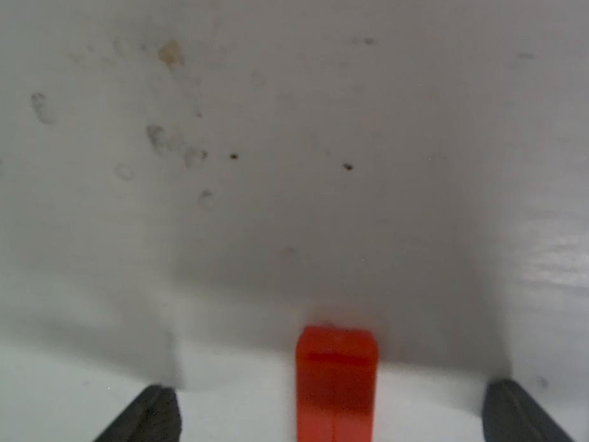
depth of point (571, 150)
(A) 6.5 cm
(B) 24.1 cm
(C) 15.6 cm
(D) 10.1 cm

A

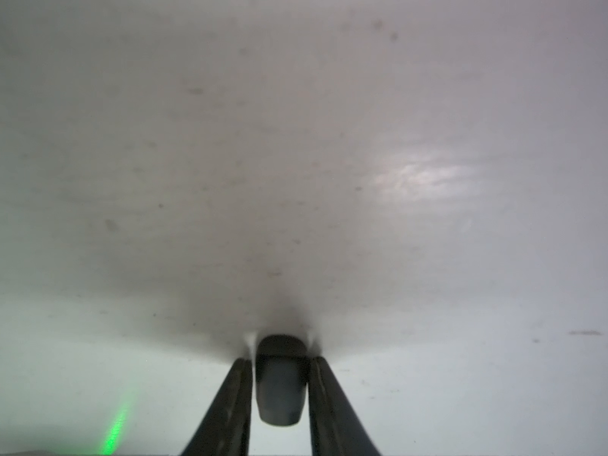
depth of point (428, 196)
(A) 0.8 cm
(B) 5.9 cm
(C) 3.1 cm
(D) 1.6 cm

B

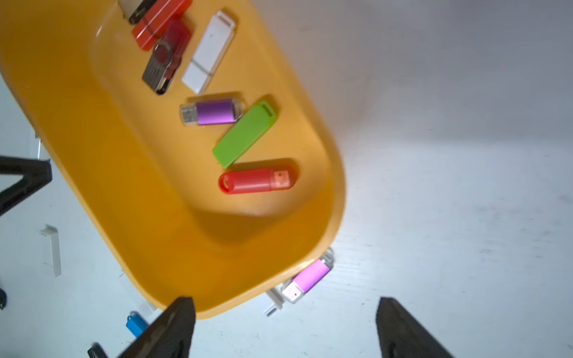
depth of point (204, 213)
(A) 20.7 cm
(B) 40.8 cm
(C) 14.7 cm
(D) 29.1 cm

A

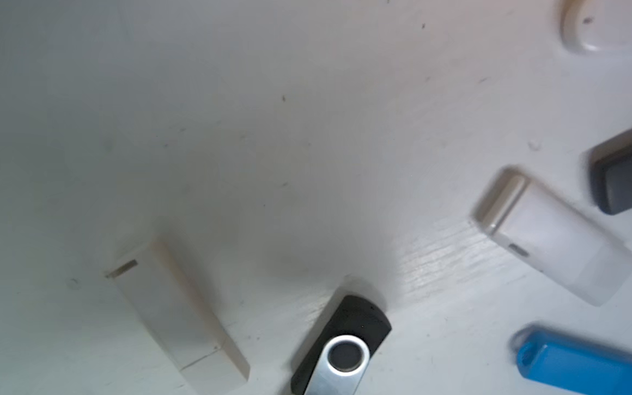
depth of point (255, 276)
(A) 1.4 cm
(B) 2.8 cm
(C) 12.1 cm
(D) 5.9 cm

C

